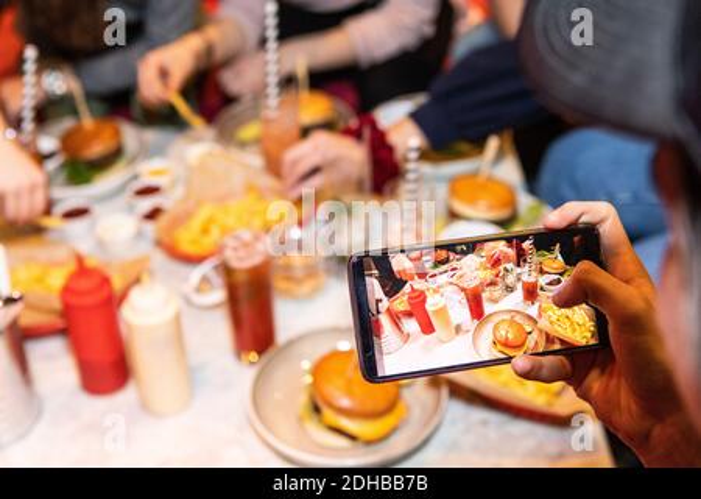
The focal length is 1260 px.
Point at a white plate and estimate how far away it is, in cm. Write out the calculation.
Location: (292, 395)
Opposite edges: (251, 390), (435, 429)
Apparent span = sqrt((435 - 251)^2 + (429 - 390)^2) = 188 px
Actual span: about 23.5 cm
Distance = focal length * actual span / apparent span = 1260 * 23.5 / 188 = 157.5 cm
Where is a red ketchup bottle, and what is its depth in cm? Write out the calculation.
Location: (94, 331)
Opposite edges: (80, 261), (106, 393)
Apparent span = sqrt((106 - 80)^2 + (393 - 261)^2) = 135 px
Actual span: about 16.9 cm
Distance = focal length * actual span / apparent span = 1260 * 16.9 / 135 = 157.7 cm
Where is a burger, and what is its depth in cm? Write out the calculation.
Location: (349, 403)
Opposite edges: (310, 385), (398, 426)
Apparent span = sqrt((398 - 310)^2 + (426 - 385)^2) = 97 px
Actual span: about 11.6 cm
Distance = focal length * actual span / apparent span = 1260 * 11.6 / 97 = 150.7 cm
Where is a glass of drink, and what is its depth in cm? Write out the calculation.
Location: (250, 293)
Opposite edges: (243, 231), (254, 362)
Apparent span = sqrt((254 - 243)^2 + (362 - 231)^2) = 131 px
Actual span: about 16.9 cm
Distance = focal length * actual span / apparent span = 1260 * 16.9 / 131 = 162.5 cm
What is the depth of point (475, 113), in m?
2.061
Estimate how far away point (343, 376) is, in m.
1.517
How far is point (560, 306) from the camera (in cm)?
126.1
